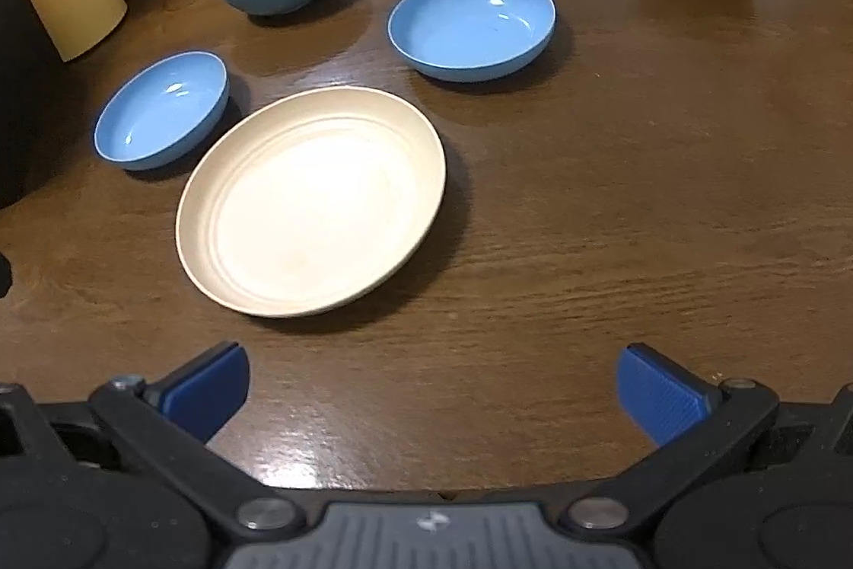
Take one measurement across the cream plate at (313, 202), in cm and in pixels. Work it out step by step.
Physical size: about 20.1 cm
Edges: (187, 274), (435, 129)
Size in pixels = sqrt((435 - 187)^2 + (274 - 129)^2) = 287 px
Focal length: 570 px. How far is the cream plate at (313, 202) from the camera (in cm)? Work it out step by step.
Distance = focal length * physical size / size in pixels = 570 * 20.1 / 287 = 39.9 cm
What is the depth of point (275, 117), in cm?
44.5
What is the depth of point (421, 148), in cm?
39.9
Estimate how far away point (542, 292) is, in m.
0.341
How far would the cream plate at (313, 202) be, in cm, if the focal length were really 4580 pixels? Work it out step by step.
Distance = focal length * physical size / size in pixels = 4580 * 20.1 / 287 = 320.8 cm
